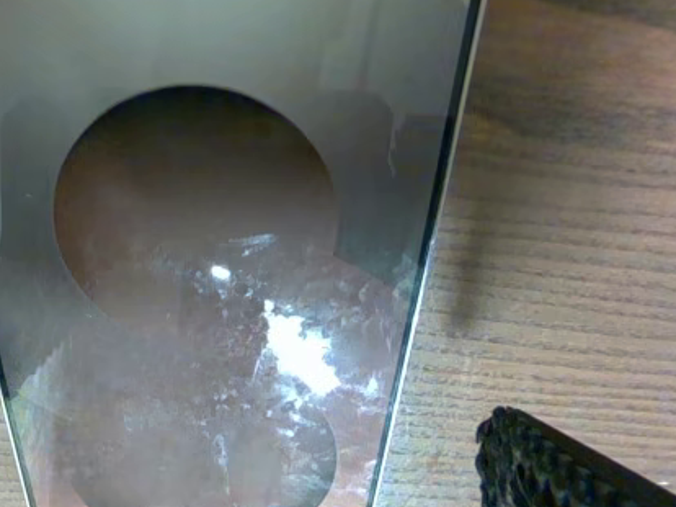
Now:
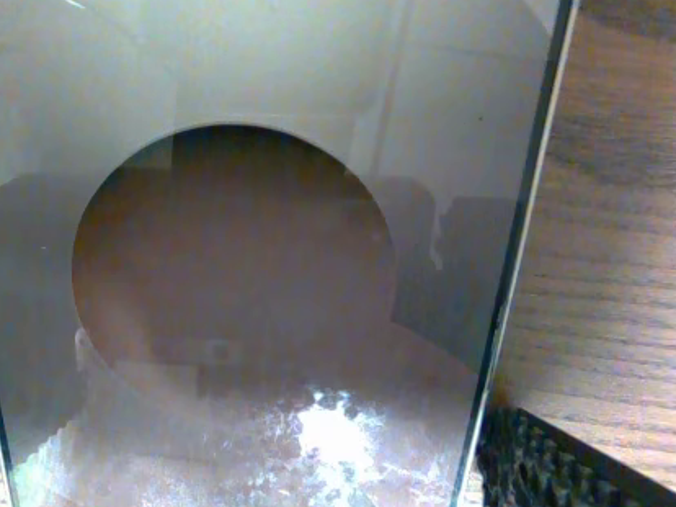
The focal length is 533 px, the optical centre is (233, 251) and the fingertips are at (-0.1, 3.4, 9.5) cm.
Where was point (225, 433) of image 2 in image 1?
[193, 355]
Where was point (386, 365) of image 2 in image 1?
[331, 294]
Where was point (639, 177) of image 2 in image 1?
[553, 130]
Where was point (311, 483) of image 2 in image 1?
[268, 397]
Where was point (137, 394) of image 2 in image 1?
[116, 324]
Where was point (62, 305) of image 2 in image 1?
[47, 246]
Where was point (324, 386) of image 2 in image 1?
[277, 313]
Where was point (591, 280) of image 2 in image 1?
[513, 221]
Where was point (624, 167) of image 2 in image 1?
[541, 121]
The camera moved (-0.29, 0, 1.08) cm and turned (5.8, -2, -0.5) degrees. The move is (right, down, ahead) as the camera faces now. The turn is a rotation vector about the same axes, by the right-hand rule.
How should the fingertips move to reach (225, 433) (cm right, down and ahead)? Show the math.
Match in image 1: (193, 355)
Lens distortion: small
Corrected for the turn = (193, 355) rotated by (-5.8, 2, 0.5) degrees = (210, 412)
Shift in y = 412 - 433 = -21 px
Pixels from centre = 412 - 251 = 161 px
Depth = (focal length * move down - pixels from centre * move ahead) / shift = (533 * 0 - 161 * 1.08) / (-21) = (0 - 173.88) / (-21) = -173.88 / (-21) = 8.3 cm
Right of the camera = (x - centre x) * depth / focal length = (225 - 233) * 8.3 / 533 = -0.1 cm
Down from the camera = (y - centre y) * depth / focal length = (433 - 251) * 8.3 / 533 = 2.8 cm
From the fingertips = (right, down, depth) - fingertips = (-0.1, 2.8, 8.3) - (-0.1, 3.4, 9.5) = (0.0, -0.6, -1.2) cm
Between the fingers? maybe
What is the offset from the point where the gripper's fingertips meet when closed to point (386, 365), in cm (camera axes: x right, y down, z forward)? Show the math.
Match in image 1: (331, 294)
Lens distortion: small
Corrected for the turn = (331, 294) rotated by (-5.8, 2, 0.5) degrees = (351, 350)
Shift in x = 351 - 386 = -35 px
Pixels from centre = 351 - 233 = 118 px
Depth = (focal length * move right - pixels from centre * move ahead) / shift = (533 * (-0.29) - 118 * 1.08) / (-35) = (-154.57 - 127.44) / (-35) = -282.01 / (-35) = 8.1 cm
Right of the camera = (x - centre x) * depth / focal length = (386 - 233) * 8.1 / 533 = 2.3 cm
Down from the camera = (y - centre y) * depth / focal length = (365 - 251) * 8.1 / 533 = 1.7 cm
From the fingertips = (right, down, depth) - fingertips = (2.3, 1.7, 8.1) - (-0.1, 3.4, 9.5) = (2.4, -1.7, -1.4) cm
Between the fingers? no
